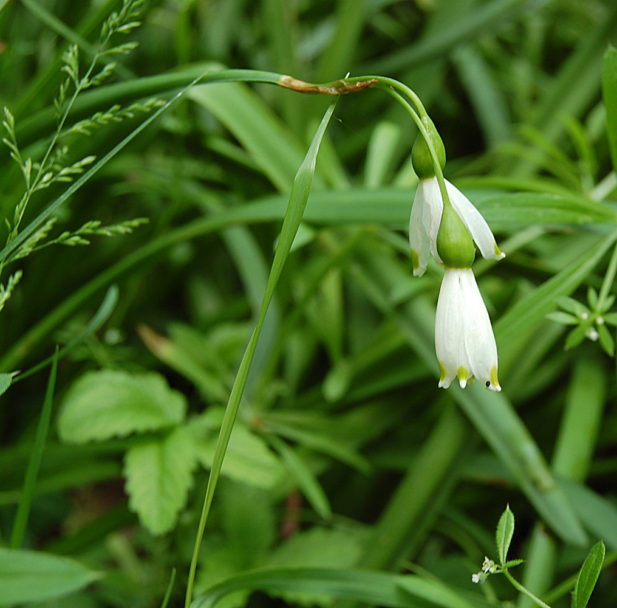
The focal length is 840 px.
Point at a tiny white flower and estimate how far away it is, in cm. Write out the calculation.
Location: (464, 333)
Opposite edges: (453, 269), (470, 379)
Size in the image = sqrt((470 - 453)**2 + (379 - 269)**2) = 111 px
True size ~ 1.7 cm
Distance = focal length * true size / size in the image = 840 * 1.7 / 111 = 12.9 cm
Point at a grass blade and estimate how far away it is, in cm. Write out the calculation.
Location: (34, 461)
Opposite edges: (15, 548), (56, 348)
Size in the image = sqrt((56 - 15)**2 + (548 - 348)**2) = 204 px
True size ~ 3.8 cm
Distance = focal length * true size / size in the image = 840 * 3.8 / 204 = 15.6 cm
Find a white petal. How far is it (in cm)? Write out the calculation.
Location: (478, 334)
Opposite edges: (466, 269), (489, 388)
Size in the image = sqrt((489 - 466)**2 + (388 - 269)**2) = 121 px
True size ~ 1.9 cm
Distance = focal length * true size / size in the image = 840 * 1.9 / 121 = 13.2 cm
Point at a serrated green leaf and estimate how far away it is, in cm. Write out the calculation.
Location: (118, 407)
Opposite edges: (61, 414), (184, 396)
Size in the image = sqrt((184 - 61)**2 + (414 - 396)**2) = 124 px
True size ~ 3.0 cm
Distance = focal length * true size / size in the image = 840 * 3.0 / 124 = 20.3 cm
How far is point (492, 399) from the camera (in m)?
0.204
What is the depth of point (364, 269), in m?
0.248
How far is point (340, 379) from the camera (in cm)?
24.0
